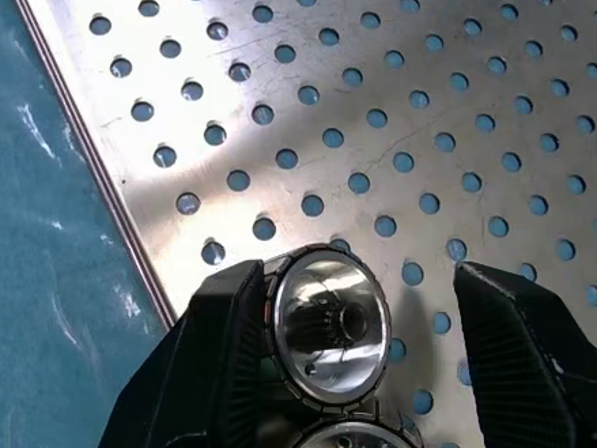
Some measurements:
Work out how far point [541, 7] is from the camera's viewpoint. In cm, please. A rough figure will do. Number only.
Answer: 17
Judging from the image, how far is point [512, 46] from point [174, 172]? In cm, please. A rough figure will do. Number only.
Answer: 11
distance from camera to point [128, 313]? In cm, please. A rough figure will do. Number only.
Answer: 13
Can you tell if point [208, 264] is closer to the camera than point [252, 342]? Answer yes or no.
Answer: No
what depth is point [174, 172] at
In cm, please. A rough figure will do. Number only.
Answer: 14
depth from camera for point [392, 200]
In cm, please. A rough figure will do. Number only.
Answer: 15
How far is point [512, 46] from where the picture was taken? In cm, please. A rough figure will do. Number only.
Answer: 16
